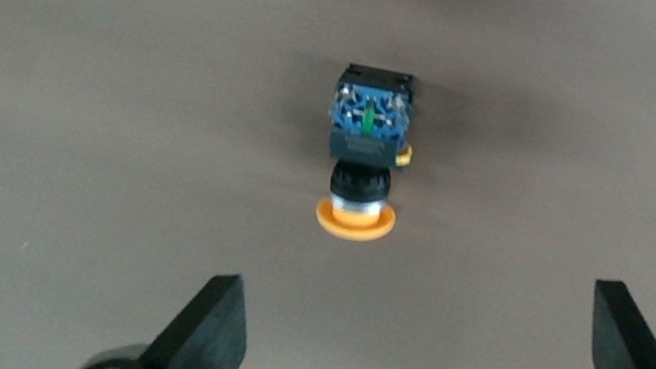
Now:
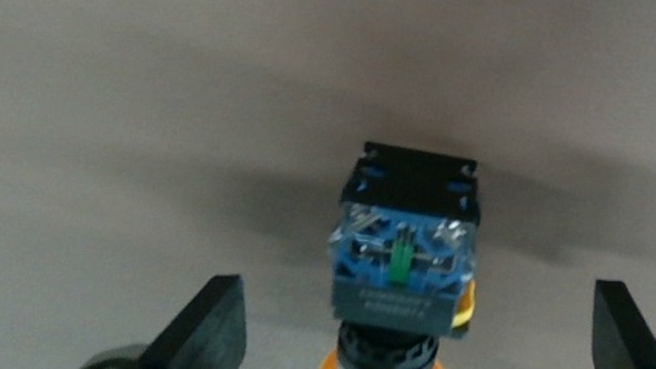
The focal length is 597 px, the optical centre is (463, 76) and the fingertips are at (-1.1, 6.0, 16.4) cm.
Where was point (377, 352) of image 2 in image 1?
[353, 179]
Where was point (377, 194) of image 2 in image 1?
[354, 79]
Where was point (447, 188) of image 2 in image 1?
[394, 80]
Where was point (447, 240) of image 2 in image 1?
[394, 107]
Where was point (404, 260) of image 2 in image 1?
[370, 119]
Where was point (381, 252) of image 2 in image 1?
[357, 114]
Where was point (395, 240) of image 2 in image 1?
[365, 107]
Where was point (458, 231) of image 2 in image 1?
[400, 102]
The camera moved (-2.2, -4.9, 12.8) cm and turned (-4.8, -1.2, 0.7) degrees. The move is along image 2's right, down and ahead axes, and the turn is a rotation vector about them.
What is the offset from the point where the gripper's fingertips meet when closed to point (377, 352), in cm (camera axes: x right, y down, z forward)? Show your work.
Same point in image 1: (353, 179)
Lens distortion: small
Without the rotation = (353, 179) rotated by (4.8, 1.2, -0.7) degrees = (368, 129)
Disparity in y = 129 - 352 = -223 px
Pixels from centre = 129 - 76 = 53 px
Depth = (focal length * move down - pixels from centre * move ahead) / disparity = (597 * (-4.9) - 53 * 12.8) / (-223) = (-2925.3 - 678.4) / (-223) = -3603.7 / (-223) = 16.2 cm
Right of the camera = (x - centre x) * depth / focal length = (377 - 463) * 16.2 / 597 = -2.3 cm
Down from the camera = (y - centre y) * depth / focal length = (352 - 76) * 16.2 / 597 = 7.5 cm
Offset = (right, down, depth) - fingertips = (-2.3, 7.5, 16.2) - (-1.1, 6.0, 16.4) = (-1.2, 1.5, -0.2) cm
Is that point where the fingertips would close? maybe
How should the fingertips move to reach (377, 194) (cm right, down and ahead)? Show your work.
Same point in image 1: (354, 79)
Lens distortion: small
Without the rotation = (354, 79) rotated by (4.8, 1.2, -0.7) degrees = (366, 30)
Disparity in y = 30 - 194 = -164 px
Pixels from centre = 30 - 76 = -46 px
Depth = (focal length * move down - pixels from centre * move ahead) / disparity = (597 * (-4.9) - (-46) * 12.8) / (-164) = (-2925.3 - (-588.8)) / (-164) = -2336.5 / (-164) = 14.2 cm
Right of the camera = (x - centre x) * depth / focal length = (377 - 463) * 14.2 / 597 = -2.0 cm
Down from the camera = (y - centre y) * depth / focal length = (194 - 76) * 14.2 / 597 = 2.8 cm
Offset = (right, down, depth) - fingertips = (-2.0, 2.8, 14.2) - (-1.1, 6.0, 16.4) = (-0.9, -3.2, -2.2) cm
Is that point where the fingertips would close? no
